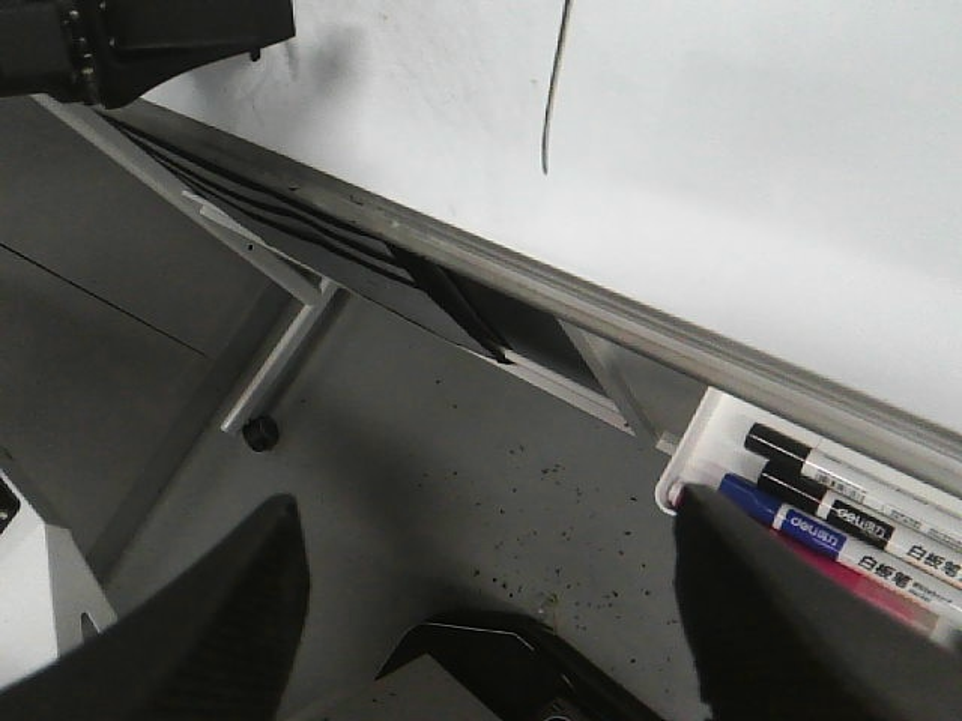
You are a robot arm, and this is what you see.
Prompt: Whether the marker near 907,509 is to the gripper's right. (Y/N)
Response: Y

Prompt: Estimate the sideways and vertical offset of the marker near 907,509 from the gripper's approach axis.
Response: 19.9 centimeters right, then 12.4 centimeters down

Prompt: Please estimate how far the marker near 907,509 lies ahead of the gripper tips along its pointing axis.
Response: 19.7 centimeters

